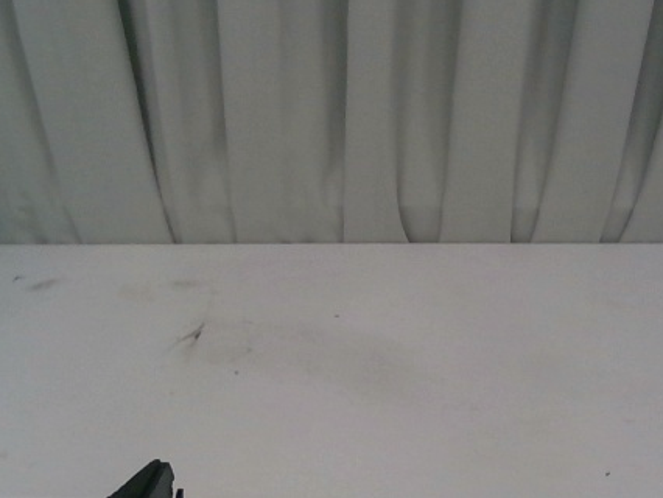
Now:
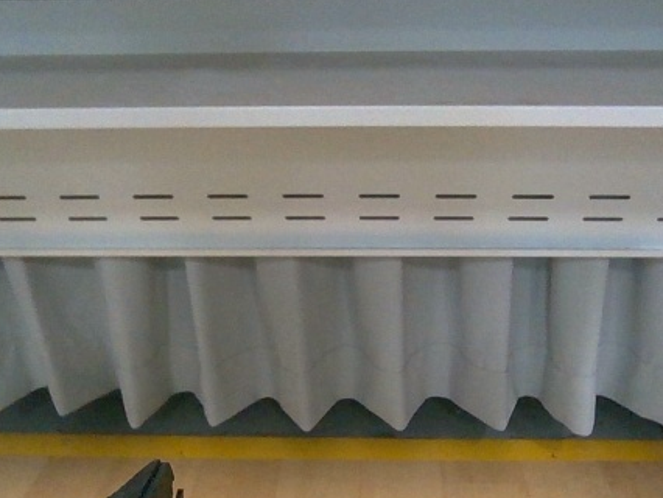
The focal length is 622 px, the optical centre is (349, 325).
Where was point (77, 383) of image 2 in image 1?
hidden
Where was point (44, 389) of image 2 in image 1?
hidden
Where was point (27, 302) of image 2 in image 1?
hidden
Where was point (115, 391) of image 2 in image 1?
hidden
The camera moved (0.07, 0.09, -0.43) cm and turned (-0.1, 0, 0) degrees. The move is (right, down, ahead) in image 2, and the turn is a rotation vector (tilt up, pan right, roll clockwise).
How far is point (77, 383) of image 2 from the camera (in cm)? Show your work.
Match in image 1: hidden, so can't triangulate
Depth ≈ 92.3 cm
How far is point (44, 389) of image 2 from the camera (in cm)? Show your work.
Match in image 1: hidden, so can't triangulate
Depth ≈ 104.1 cm
